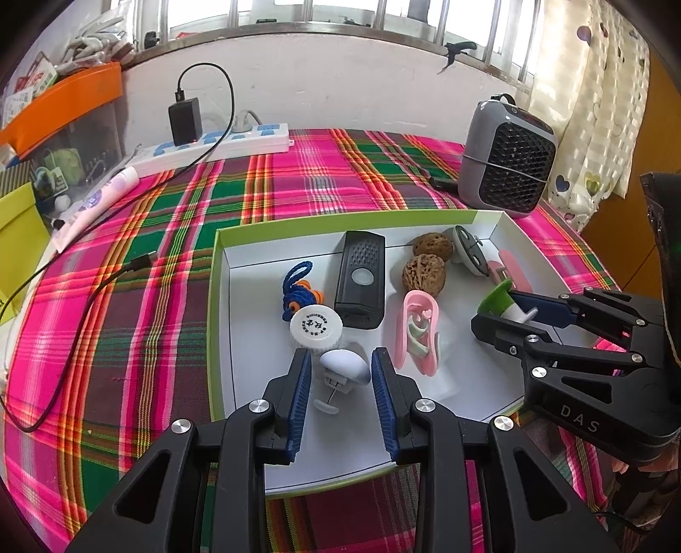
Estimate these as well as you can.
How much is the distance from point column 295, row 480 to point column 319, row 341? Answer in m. About 0.069 metres.
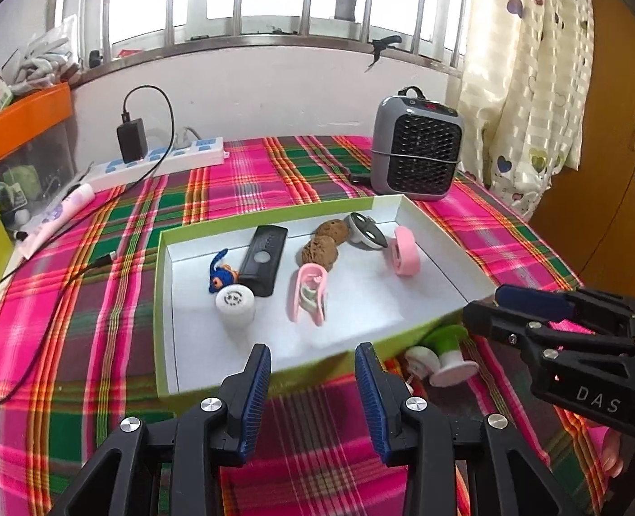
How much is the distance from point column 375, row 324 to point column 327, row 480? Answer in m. About 0.115 metres.
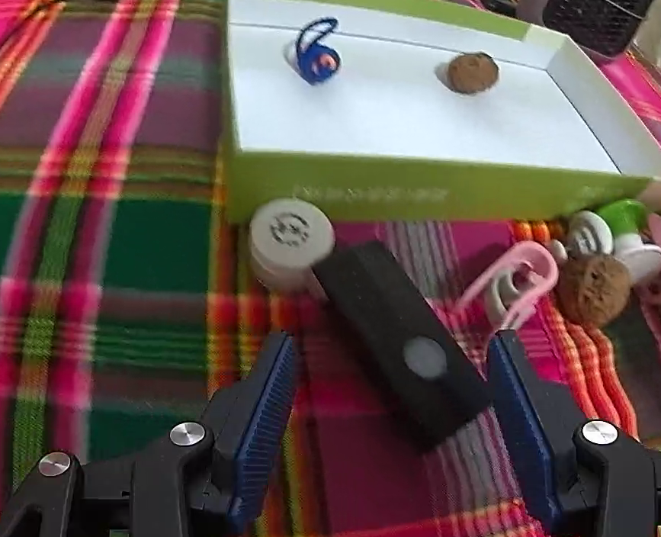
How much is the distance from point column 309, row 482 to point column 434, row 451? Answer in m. About 0.040 metres.
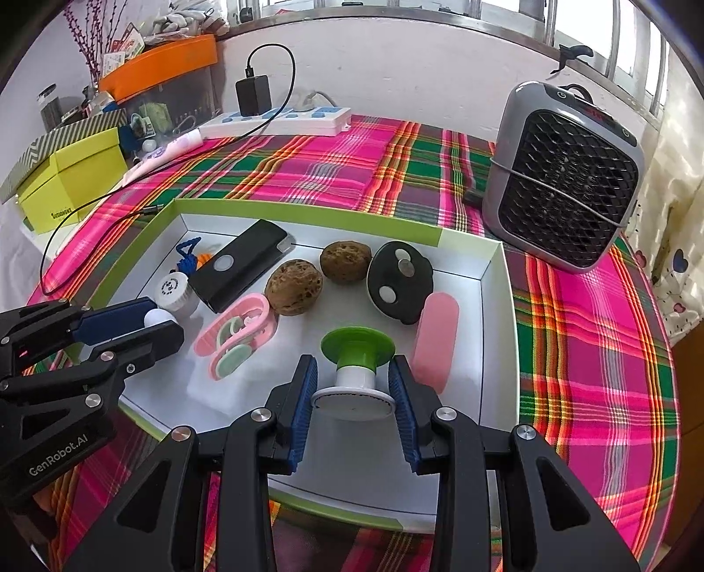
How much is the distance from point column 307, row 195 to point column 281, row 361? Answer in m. About 0.149 metres.
